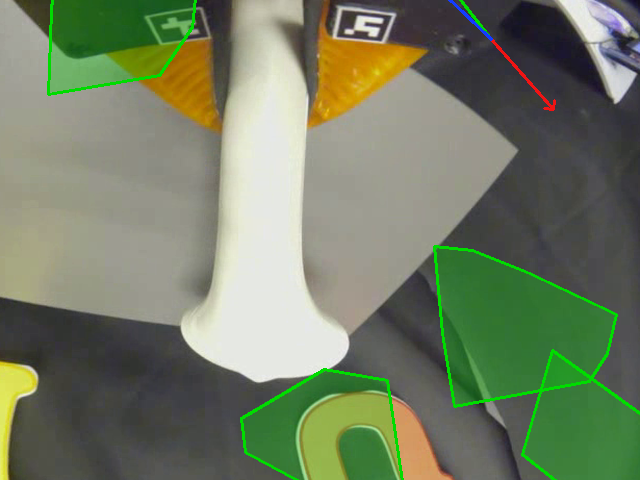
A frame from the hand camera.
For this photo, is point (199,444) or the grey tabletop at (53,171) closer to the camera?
the grey tabletop at (53,171)
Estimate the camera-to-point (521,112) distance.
about 64.1 cm
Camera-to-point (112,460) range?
about 24.6 cm
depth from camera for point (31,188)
about 13.5 cm
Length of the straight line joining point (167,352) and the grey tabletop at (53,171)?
about 36.0 cm
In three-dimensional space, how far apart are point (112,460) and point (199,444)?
about 11.6 cm
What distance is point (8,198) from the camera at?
about 13.1 cm
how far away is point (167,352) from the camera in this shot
about 40.6 cm
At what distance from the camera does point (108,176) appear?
about 15.2 cm
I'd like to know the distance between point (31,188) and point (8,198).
about 2.0 cm
